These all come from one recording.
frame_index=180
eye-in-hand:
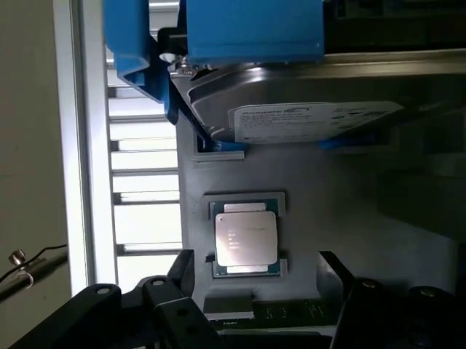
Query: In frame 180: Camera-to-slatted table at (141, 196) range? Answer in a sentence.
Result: I'd estimate 217 millimeters.
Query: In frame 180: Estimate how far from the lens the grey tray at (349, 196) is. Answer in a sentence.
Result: It's about 208 millimeters away.
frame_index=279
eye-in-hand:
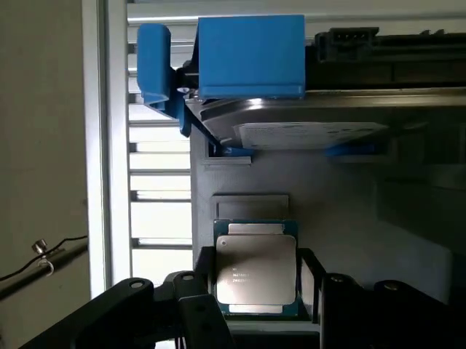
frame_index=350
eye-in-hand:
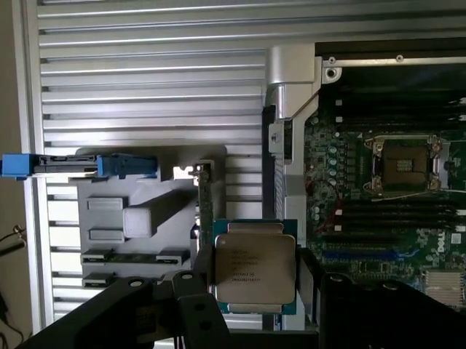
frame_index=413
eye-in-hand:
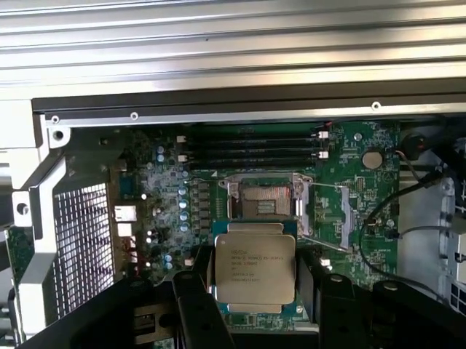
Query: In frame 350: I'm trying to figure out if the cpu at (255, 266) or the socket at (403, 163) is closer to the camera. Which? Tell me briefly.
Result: The cpu, it seems.
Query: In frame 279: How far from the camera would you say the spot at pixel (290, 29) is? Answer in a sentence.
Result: Its depth is about 67 millimeters.
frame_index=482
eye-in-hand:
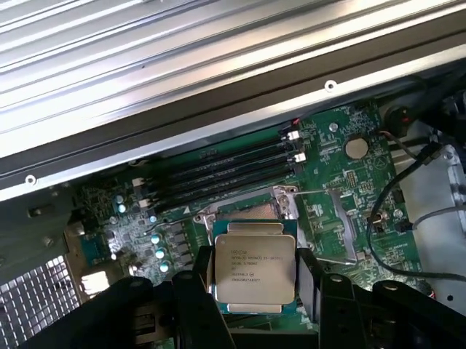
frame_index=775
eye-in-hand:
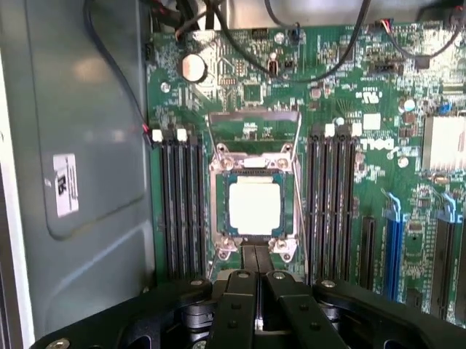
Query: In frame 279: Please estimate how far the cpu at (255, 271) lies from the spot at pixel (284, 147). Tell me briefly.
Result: approx 88 millimeters
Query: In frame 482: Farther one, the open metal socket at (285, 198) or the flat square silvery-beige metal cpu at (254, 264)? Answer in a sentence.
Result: The open metal socket sits farther back.
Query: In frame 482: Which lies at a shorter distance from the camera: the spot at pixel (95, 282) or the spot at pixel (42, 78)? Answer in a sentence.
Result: I'd say the spot at pixel (95, 282).
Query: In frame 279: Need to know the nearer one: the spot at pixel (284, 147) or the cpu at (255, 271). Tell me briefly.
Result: Closer: the cpu at (255, 271)
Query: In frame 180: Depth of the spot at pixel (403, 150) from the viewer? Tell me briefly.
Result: Estimated at 205 millimeters.
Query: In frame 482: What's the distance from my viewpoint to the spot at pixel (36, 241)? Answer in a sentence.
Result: That's 204 millimeters.
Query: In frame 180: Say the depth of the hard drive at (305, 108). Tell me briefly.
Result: 93 millimeters.
